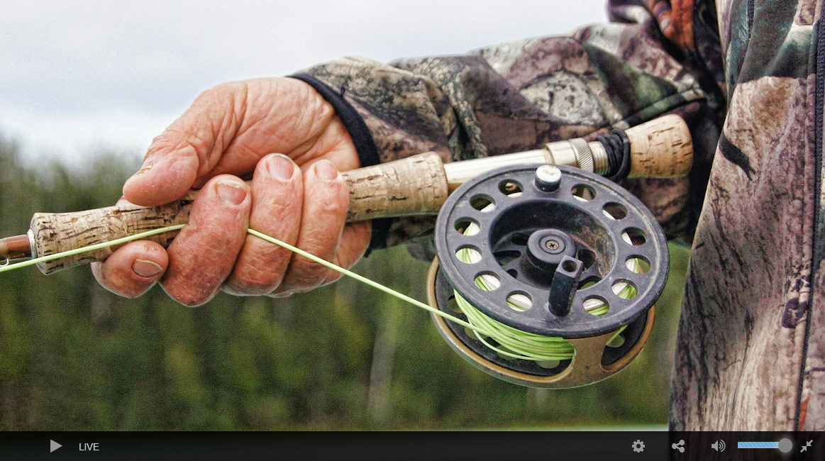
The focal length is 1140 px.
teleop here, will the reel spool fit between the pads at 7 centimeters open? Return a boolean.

false

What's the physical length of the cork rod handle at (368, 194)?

roughly 27.7 centimeters

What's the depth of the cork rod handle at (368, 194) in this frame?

roughly 47.7 centimeters

